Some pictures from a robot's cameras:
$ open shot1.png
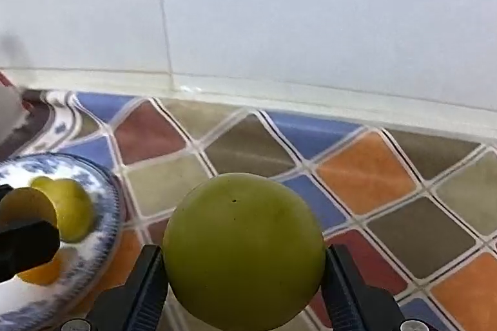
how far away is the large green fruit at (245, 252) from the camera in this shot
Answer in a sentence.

Looking through the camera, the large green fruit at (245, 252) is about 9.7 cm away.

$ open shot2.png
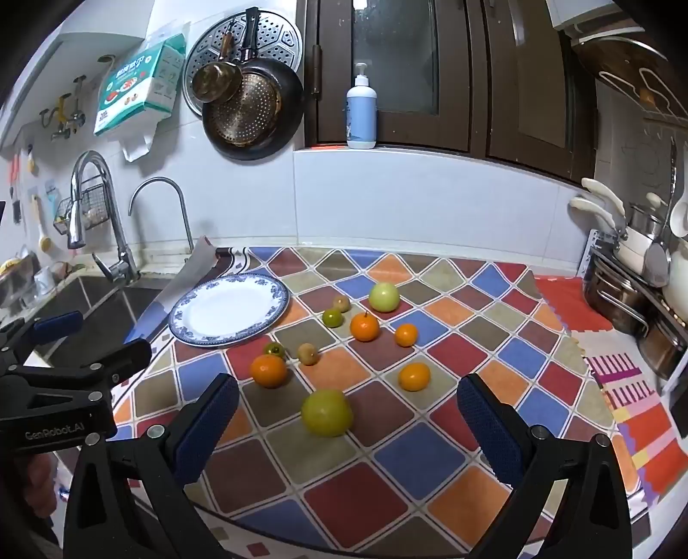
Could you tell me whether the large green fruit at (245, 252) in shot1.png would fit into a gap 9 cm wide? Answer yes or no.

Yes.

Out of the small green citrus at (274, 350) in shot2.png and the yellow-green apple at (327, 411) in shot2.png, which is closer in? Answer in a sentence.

Between the yellow-green apple at (327, 411) in shot2.png and the small green citrus at (274, 350) in shot2.png, the nearer to the camera turns out to be the yellow-green apple.

